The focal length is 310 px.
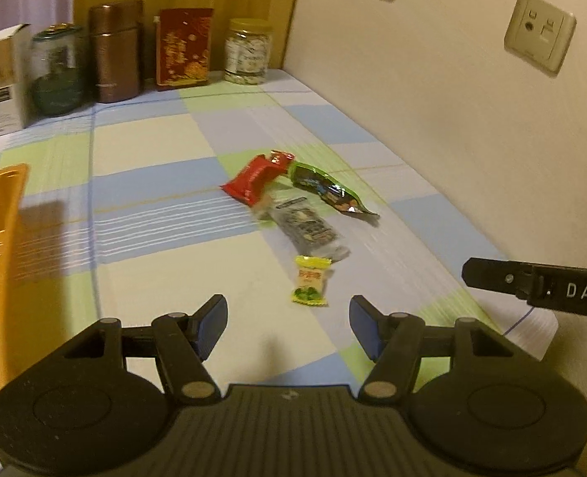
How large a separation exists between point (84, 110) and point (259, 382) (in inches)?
21.71

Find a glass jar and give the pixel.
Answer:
(58, 70)

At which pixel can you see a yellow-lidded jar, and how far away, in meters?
(248,51), 0.551 meters

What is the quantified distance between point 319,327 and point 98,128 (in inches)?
17.81

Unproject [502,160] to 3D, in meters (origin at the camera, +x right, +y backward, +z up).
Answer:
(0.283, -0.344, 0.102)

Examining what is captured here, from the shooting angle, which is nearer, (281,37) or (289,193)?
(289,193)

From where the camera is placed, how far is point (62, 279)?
233mm

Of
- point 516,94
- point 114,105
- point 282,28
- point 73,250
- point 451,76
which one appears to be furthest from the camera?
point 282,28

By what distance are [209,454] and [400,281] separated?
0.959ft

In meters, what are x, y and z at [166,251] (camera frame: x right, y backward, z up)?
(-0.122, -0.282, -0.013)

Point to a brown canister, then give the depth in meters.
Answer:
(116, 51), 0.417 meters

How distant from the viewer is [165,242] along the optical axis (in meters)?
0.290

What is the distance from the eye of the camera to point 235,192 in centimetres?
34.8

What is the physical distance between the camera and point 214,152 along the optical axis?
1.347 ft

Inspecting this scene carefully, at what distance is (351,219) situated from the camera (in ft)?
1.191

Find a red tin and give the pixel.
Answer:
[183, 53]

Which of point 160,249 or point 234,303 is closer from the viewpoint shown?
point 234,303

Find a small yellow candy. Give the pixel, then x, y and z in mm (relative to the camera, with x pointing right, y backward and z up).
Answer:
[310, 280], at (15, -272, -37)

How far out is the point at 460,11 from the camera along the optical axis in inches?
12.07

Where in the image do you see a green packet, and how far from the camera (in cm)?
(327, 189), 35.9 cm

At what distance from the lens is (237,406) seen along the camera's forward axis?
57 millimetres

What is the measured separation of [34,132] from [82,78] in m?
0.135

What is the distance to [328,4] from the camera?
520mm
